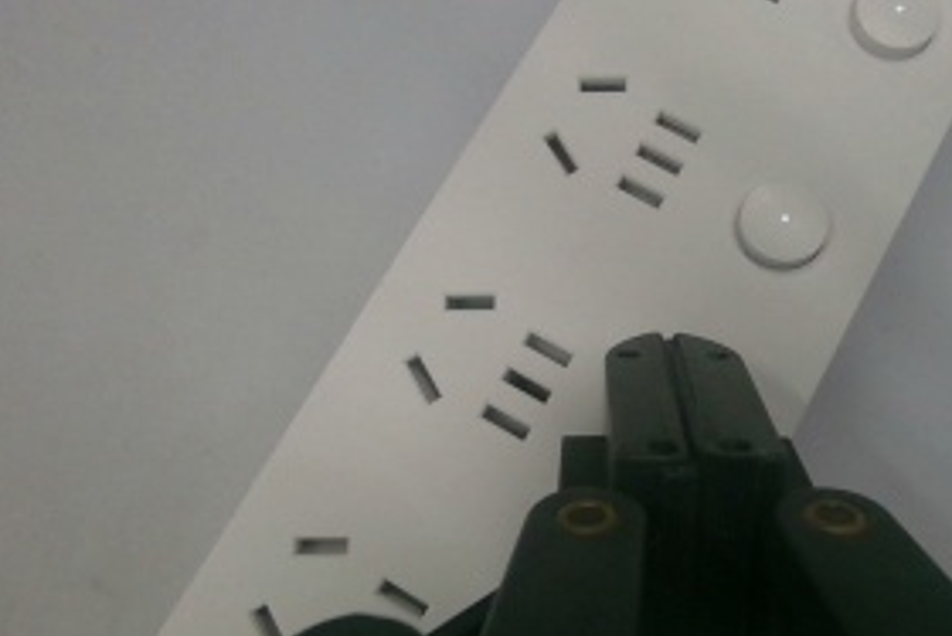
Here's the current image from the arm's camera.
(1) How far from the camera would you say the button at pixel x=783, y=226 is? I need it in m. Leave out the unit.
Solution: 0.115
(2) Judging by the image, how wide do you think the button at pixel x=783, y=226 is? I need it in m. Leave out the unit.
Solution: 0.014
